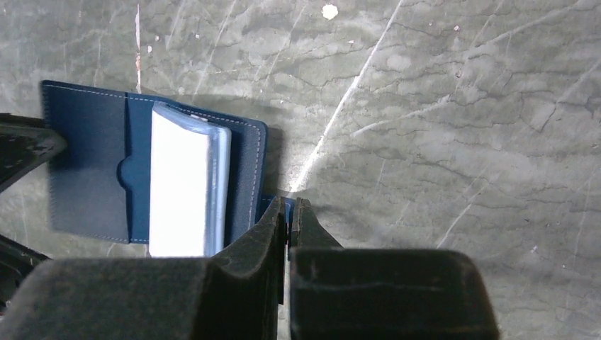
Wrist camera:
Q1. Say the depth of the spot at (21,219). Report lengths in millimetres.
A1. 279 mm

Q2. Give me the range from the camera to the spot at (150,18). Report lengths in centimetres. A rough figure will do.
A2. 18 cm

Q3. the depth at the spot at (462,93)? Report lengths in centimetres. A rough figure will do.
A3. 13 cm

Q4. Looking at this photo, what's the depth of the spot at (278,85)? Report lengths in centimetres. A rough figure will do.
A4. 16 cm

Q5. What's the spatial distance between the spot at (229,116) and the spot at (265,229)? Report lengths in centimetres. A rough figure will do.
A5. 8 cm

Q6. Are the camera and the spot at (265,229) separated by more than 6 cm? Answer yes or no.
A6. Yes

